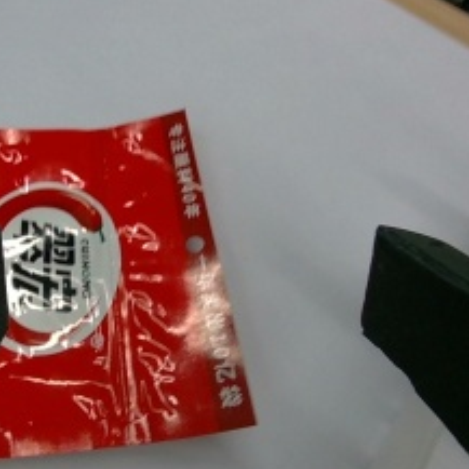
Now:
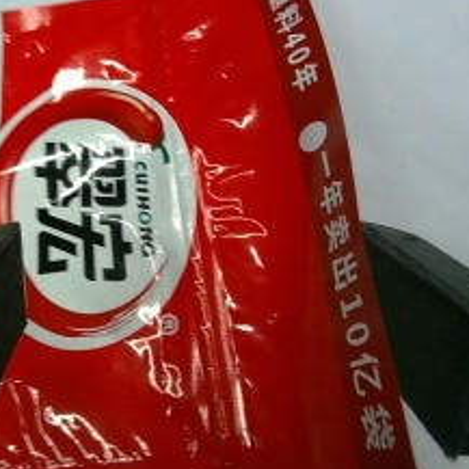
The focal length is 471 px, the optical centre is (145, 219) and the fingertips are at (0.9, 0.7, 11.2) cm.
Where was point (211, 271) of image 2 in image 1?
[127, 312]
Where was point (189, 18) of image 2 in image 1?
[122, 154]
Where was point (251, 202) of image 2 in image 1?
[156, 274]
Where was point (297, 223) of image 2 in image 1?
[183, 290]
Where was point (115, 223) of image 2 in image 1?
[66, 276]
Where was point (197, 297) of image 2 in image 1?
[117, 326]
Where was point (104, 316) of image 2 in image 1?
[54, 334]
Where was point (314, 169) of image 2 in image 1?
[195, 263]
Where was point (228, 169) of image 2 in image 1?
[142, 252]
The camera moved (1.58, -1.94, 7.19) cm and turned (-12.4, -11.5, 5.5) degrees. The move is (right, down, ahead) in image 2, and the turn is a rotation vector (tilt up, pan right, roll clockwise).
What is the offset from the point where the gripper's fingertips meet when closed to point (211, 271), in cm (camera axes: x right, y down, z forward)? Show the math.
Same point in image 1: (127, 312)
Lens distortion: small
Without the rotation = (127, 312) rotated by (12.4, 11.5, -5.5) degrees = (226, 206)
Disparity in y = 206 - 271 = -65 px
Pixels from centre = 206 - 219 = -13 px
Depth = (focal length * move down - pixels from centre * move ahead) / disparity = (471 * (-1.94) - (-13) * 7.19) / (-65) = (-913.74 - (-93.47)) / (-65) = -820.27 / (-65) = 12.6 cm
Right of the camera = (x - centre x) * depth / focal length = (211 - 145) * 12.6 / 471 = 1.8 cm
Down from the camera = (y - centre y) * depth / focal length = (271 - 219) * 12.6 / 471 = 1.4 cm
Offset = (right, down, depth) - fingertips = (1.8, 1.4, 12.6) - (0.9, 0.7, 11.2) = (0.9, 0.7, 1.4) cm
Between the fingers? maybe
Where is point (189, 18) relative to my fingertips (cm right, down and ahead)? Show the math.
Same point in image 1: (122, 154)
Lens distortion: small
Without the rotation = (122, 154) rotated by (12.4, 11.5, -5.5) degrees = (207, 42)
Disparity in y = 42 - 18 = 24 px
Pixels from centre = 42 - 219 = -177 px
Depth = (focal length * move down - pixels from centre * move ahead) / disparity = (471 * (-1.94) - (-177) * 7.19) / 24 = (-913.74 - (-1272.63)) / 24 = 358.89 / 24 = 15.0 cm
Right of the camera = (x - centre x) * depth / focal length = (189 - 145) * 15.0 / 471 = 1.4 cm
Down from the camera = (y - centre y) * depth / focal length = (18 - 219) * 15.0 / 471 = -6.4 cm
Offset = (right, down, depth) - fingertips = (1.4, -6.4, 15.0) - (0.9, 0.7, 11.2) = (0.5, -7.1, 3.8) cm
Between the fingers? no
